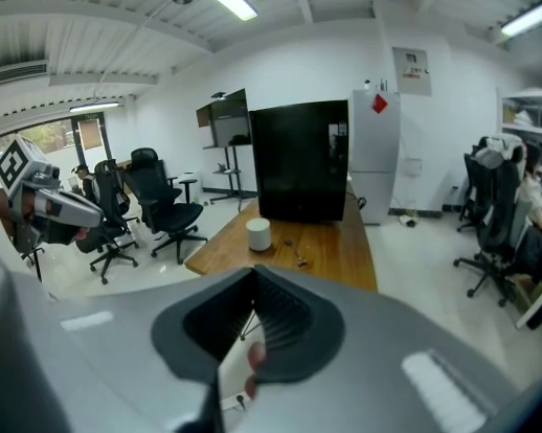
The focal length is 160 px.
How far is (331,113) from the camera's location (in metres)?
0.453

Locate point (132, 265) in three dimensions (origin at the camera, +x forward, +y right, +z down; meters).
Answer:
(1.359, -1.511, 0.607)

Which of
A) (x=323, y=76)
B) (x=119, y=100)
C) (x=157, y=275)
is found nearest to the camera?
(x=157, y=275)

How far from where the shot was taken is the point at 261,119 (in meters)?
0.533

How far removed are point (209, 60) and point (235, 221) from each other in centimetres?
302.6

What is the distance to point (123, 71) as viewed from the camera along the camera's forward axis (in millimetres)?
1484

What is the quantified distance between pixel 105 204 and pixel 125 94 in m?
4.070

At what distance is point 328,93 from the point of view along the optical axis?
5.261ft

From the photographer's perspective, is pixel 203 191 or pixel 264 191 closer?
pixel 264 191

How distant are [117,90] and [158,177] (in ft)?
12.002

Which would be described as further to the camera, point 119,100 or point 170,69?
point 119,100

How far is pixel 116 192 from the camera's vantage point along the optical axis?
64.78 inches

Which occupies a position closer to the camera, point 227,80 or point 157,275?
point 157,275

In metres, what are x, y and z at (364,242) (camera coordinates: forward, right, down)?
(0.554, 0.347, 0.102)

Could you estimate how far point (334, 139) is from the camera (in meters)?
0.495

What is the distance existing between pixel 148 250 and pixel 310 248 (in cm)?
194.9

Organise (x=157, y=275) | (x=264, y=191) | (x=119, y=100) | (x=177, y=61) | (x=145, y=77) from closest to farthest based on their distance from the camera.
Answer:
(x=264, y=191)
(x=157, y=275)
(x=177, y=61)
(x=145, y=77)
(x=119, y=100)

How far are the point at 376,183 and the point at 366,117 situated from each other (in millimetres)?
704

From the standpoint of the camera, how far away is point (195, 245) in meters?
1.711

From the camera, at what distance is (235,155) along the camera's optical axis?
2257 millimetres

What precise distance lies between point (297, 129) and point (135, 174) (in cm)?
164.9

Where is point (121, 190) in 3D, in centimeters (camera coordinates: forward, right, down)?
(178.1, -229.0, -31.8)

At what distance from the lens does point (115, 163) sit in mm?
1567
